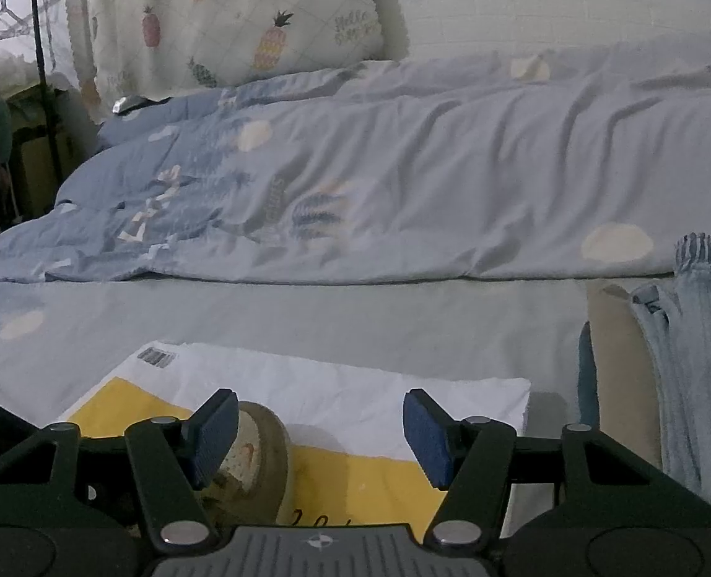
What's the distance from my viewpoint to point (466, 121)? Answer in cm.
~73.6 cm.
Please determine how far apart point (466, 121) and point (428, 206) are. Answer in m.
~0.188 m.
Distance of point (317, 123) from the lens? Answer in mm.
~818 mm.
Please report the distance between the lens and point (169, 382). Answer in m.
~0.364 m.
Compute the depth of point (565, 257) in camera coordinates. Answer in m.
~0.539 m.
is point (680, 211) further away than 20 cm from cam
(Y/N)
Y.
